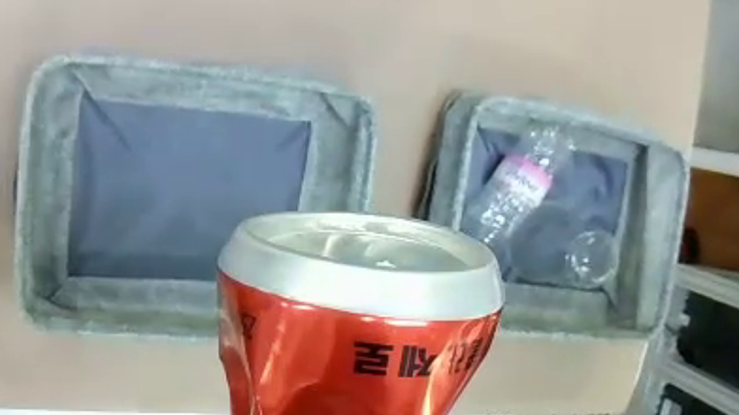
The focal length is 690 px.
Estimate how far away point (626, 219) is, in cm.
72.5
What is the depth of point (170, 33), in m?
0.56
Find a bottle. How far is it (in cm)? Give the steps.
Location: (523, 178)
Edges: (498, 168), (540, 201)
Size in pixels = √((540 - 498)² + (201 - 168)²) = 53 px
True size ≈ 5.1 cm
Depth = focal length · true size / size in pixels = 690 · 5.1 / 53 = 66.4 cm
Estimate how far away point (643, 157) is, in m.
0.69
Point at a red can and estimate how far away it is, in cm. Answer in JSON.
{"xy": [359, 321], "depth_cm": 11.0}
